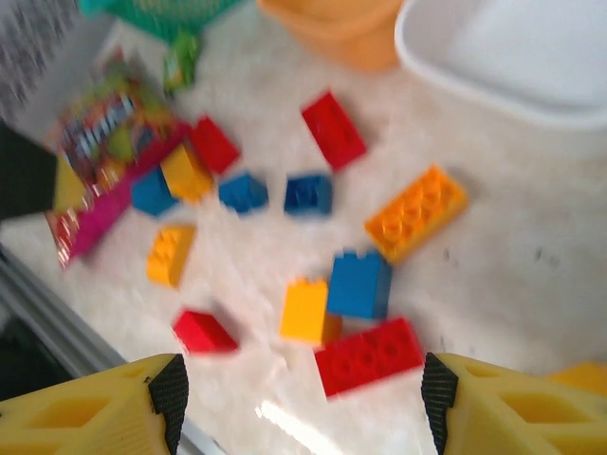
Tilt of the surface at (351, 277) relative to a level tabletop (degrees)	1°
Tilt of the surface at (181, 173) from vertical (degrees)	88°
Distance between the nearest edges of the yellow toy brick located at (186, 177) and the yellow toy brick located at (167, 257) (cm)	2.6 cm
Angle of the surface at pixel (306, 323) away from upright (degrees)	89°
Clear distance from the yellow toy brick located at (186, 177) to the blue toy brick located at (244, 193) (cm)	4.0 cm
